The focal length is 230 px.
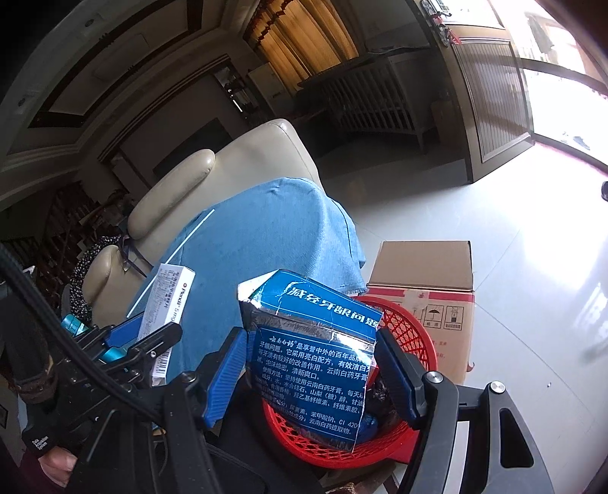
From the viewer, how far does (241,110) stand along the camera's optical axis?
3.79 m

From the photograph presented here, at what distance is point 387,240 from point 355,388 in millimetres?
1166

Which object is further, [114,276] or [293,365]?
[114,276]

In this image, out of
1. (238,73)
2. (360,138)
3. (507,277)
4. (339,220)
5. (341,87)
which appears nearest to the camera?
(339,220)

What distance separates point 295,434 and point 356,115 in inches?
96.92

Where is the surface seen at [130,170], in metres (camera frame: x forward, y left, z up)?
(3.391, 3.570, 1.960)

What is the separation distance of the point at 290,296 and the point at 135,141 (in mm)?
5270

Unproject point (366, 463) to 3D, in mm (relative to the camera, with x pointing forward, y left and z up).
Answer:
(177, -61, -206)

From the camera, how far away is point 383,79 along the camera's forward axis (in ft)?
4.14

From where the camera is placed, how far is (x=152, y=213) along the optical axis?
2.686ft

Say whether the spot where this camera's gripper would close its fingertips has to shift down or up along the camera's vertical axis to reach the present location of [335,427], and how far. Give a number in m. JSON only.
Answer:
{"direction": "down", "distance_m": 0.039}

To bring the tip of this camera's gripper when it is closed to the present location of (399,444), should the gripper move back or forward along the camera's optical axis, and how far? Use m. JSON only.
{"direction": "forward", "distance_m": 0.048}

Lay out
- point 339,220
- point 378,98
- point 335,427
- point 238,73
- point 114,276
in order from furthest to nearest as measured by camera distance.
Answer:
point 238,73 > point 378,98 > point 114,276 > point 339,220 > point 335,427

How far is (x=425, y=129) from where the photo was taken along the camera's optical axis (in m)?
1.43

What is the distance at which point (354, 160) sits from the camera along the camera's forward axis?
2048 mm

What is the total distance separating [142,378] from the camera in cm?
10.5

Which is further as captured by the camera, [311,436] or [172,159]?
[172,159]

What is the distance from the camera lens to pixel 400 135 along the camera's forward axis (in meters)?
1.77

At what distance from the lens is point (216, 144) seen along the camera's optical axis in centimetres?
388.6

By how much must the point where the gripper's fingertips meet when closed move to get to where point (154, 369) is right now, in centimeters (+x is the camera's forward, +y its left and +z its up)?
(1.9, 12.8, -4.6)

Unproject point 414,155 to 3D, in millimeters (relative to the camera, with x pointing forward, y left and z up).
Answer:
(1605, -866, 921)

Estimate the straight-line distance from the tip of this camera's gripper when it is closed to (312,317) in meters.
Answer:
0.02

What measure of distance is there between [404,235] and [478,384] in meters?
0.82

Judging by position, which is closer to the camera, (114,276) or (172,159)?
(114,276)

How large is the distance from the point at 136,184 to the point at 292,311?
5.16 meters

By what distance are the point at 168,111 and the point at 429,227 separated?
4.94m

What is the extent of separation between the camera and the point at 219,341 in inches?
13.64
